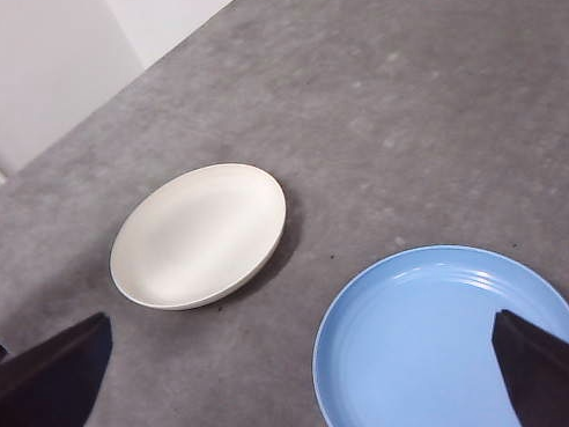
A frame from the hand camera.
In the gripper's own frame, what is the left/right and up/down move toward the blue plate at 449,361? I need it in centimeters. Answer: Move 11.3 cm right and 18.9 cm down.
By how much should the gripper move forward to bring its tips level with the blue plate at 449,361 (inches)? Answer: Around 9.0 in forward.
